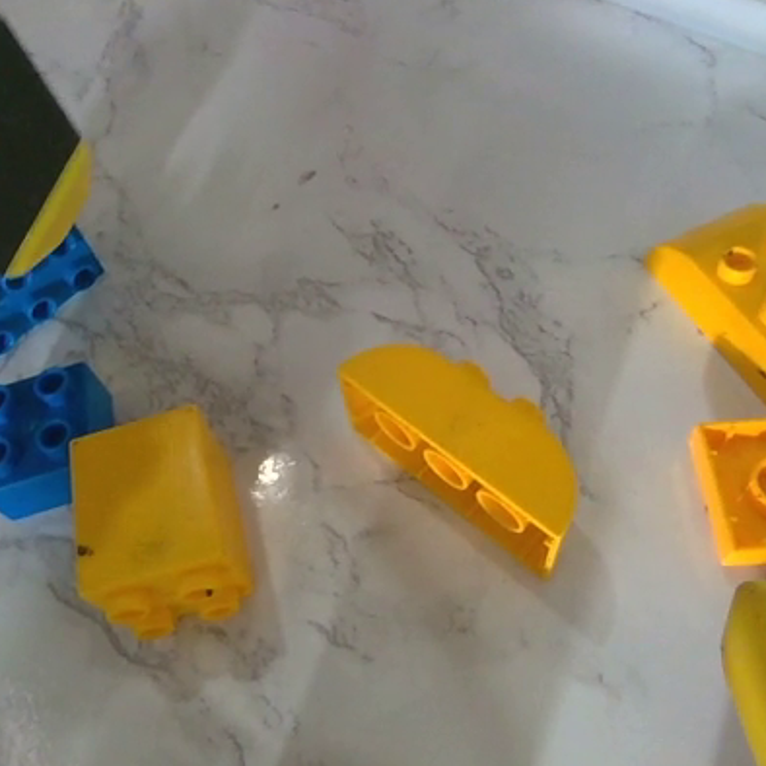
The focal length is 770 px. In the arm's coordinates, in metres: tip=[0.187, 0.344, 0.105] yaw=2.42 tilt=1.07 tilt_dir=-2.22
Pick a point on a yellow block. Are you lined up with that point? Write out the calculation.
Yellow block: at (160, 522)
Spot straight below the gripper: (406, 735)
Gap right in the image ~ -0.051 m
Gap up in the image ~ 0.038 m
Image right, in the arm's axes = (cos(yaw), sin(yaw)) = (cos(2.42), sin(2.42)) = (-0.751, 0.661)
Image up, in the arm's axes = (-sin(yaw), cos(yaw)) = (-0.661, -0.751)
Move = gap right * image right + gap up * image up = -0.051 * (-0.751, 0.661) + 0.038 * (-0.661, -0.751) = (0.013, -0.062) m
New position = tip + move = (0.187, 0.344) + (0.013, -0.062) = (0.200, 0.282) m
Length of the move = sqrt(0.013**2 + (-0.062)**2) = 0.063 m
Lined up (within 0.02 m)? 0.063 >= 0.02, so no
